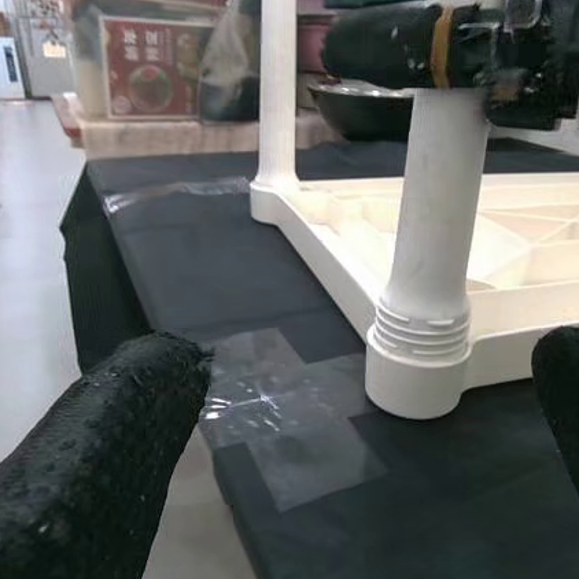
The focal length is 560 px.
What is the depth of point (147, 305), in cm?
41.7
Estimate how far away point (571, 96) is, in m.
0.217
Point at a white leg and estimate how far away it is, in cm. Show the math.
Position in the image: (417, 338)
Edge pixels: (413, 418), (439, 91)
Size in pixels = √((439 − 413)² + (418 − 91)²) = 328 px
Real size ≈ 16.2 cm
Depth = focal length × real size ÷ size in pixels = 560 × 16.2 ÷ 328 = 27.7 cm
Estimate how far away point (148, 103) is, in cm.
119.4
